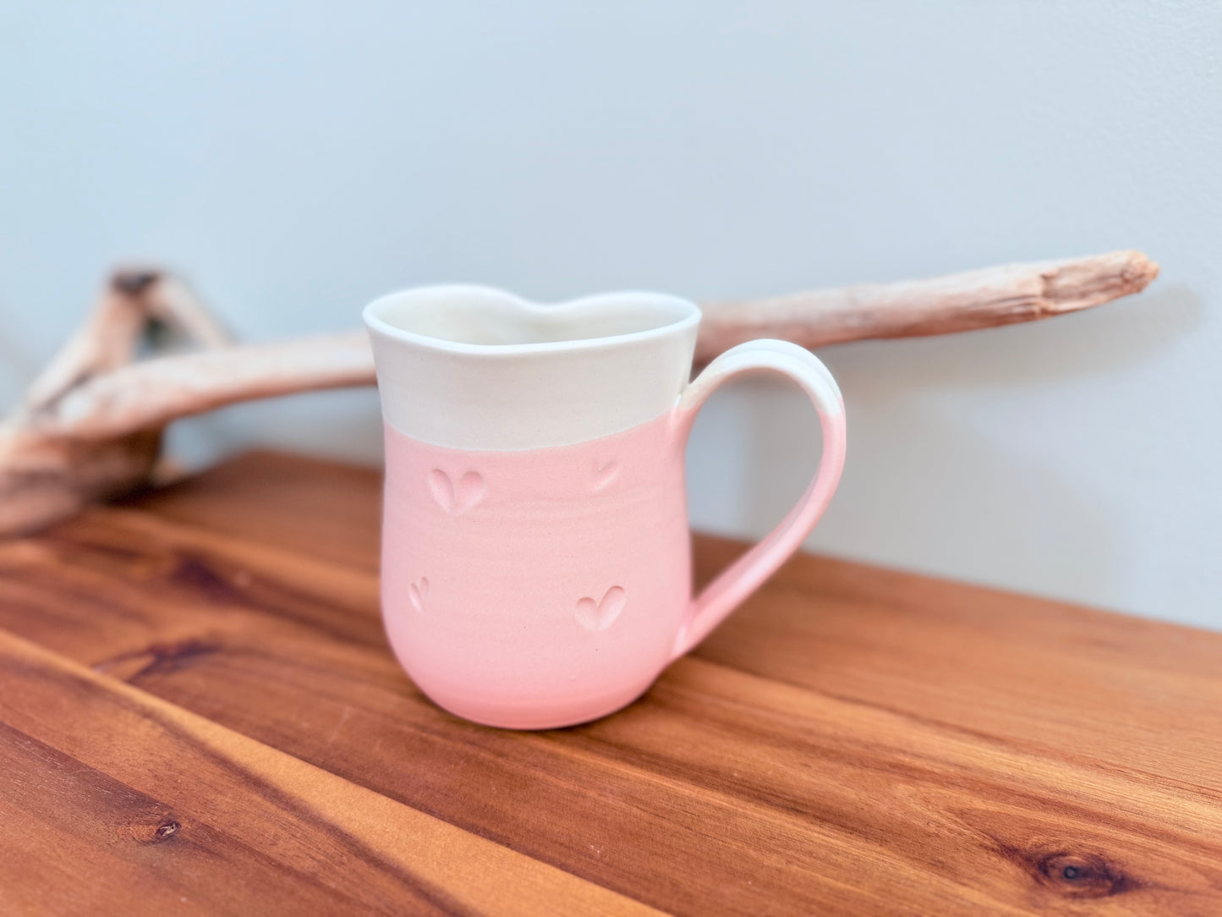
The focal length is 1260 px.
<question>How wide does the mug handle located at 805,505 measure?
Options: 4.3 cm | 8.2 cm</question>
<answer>4.3 cm</answer>
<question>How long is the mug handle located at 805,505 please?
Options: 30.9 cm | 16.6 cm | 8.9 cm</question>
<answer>8.9 cm</answer>
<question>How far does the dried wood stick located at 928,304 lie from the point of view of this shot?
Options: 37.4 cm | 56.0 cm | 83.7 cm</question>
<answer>37.4 cm</answer>
